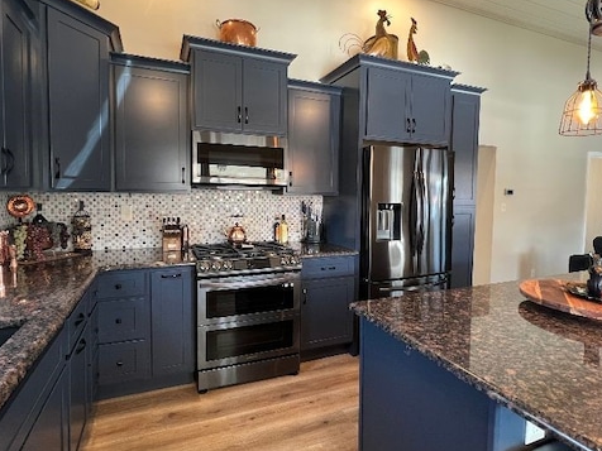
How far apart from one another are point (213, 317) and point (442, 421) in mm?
1736

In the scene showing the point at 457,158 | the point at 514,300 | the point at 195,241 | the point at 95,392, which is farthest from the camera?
the point at 457,158

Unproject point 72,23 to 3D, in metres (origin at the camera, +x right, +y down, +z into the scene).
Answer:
(-1.47, -1.30, 2.08)

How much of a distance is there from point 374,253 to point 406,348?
1.78m

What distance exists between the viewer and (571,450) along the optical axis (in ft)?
3.48

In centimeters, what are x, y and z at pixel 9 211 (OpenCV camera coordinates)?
(-202, -10, 227)

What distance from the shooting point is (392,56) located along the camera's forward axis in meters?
3.30

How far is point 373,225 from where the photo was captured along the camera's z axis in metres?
3.09

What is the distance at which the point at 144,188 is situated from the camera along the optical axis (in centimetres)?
262

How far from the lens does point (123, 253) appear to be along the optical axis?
2.71m

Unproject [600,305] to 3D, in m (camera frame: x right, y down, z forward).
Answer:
(1.21, 0.32, 1.48)

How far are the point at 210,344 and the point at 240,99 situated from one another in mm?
1934

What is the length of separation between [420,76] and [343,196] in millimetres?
1377

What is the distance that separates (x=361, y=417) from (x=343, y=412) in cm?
82

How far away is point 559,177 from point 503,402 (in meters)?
5.47

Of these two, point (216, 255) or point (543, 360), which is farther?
point (216, 255)

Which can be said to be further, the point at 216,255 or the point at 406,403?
the point at 216,255

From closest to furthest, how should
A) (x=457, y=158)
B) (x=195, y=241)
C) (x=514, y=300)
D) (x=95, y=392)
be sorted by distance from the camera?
(x=514, y=300)
(x=95, y=392)
(x=195, y=241)
(x=457, y=158)

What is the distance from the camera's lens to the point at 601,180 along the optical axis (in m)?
6.36

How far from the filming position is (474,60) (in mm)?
4365

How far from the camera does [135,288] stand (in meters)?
2.35

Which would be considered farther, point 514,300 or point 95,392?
point 95,392

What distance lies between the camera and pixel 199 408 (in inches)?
93.0
